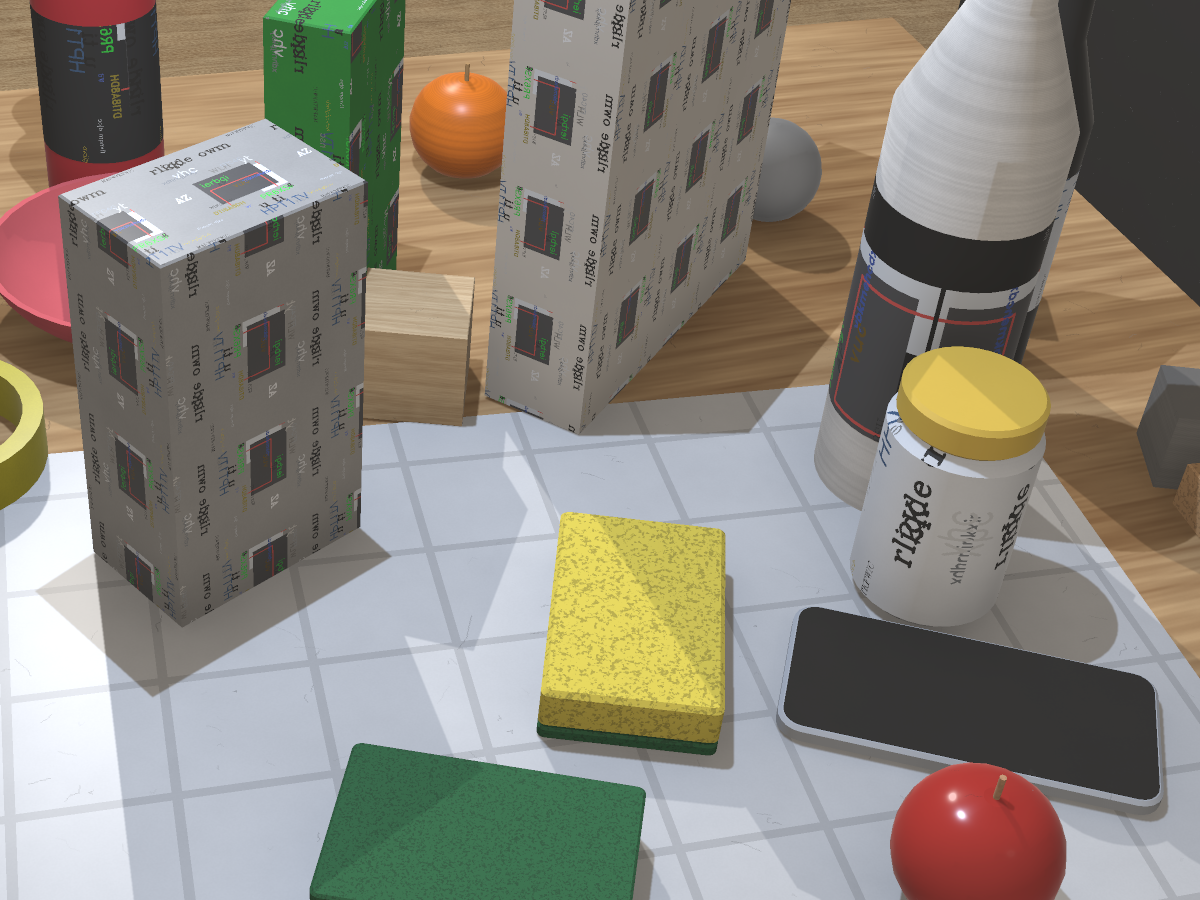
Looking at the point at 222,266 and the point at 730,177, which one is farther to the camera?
the point at 730,177

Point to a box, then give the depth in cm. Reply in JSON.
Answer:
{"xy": [219, 362], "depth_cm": 66.4}

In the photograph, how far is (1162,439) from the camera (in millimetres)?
856

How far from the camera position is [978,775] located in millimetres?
633

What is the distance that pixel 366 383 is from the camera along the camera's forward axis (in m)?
0.829

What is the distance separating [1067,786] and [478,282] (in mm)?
406

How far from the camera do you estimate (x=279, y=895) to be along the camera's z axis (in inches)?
24.83

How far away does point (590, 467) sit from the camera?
83.0 cm

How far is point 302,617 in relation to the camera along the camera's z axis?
73.7cm

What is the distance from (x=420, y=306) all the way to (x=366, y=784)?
10.35 inches

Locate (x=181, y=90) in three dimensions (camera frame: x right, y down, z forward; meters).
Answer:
(-0.245, -0.211, 1.067)

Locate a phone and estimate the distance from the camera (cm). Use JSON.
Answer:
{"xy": [972, 708], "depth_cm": 72.3}

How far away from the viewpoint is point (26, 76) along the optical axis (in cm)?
259.5

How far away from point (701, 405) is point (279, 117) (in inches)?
9.49

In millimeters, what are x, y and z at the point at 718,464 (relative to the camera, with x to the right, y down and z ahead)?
(55, 7, 841)

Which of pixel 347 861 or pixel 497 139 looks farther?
pixel 497 139

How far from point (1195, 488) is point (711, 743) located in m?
0.284

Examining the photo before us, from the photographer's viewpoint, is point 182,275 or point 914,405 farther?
point 914,405

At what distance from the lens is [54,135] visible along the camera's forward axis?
3.006 ft
